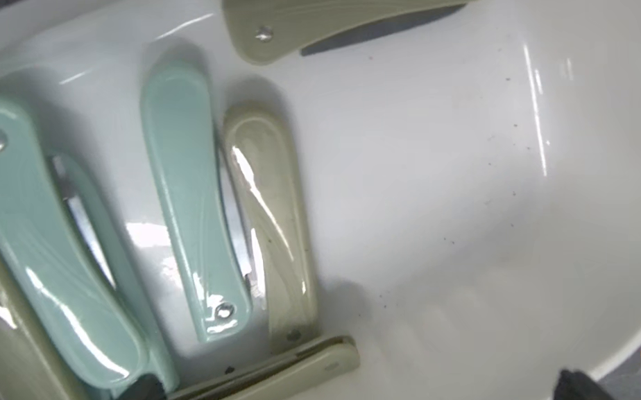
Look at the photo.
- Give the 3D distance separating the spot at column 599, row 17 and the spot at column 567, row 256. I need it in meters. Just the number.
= 0.090
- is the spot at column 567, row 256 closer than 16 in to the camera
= yes
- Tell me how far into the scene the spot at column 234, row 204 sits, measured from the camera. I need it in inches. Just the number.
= 6.9
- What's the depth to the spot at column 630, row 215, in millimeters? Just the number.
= 165
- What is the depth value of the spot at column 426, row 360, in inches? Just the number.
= 7.3
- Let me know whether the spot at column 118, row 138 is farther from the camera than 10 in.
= no
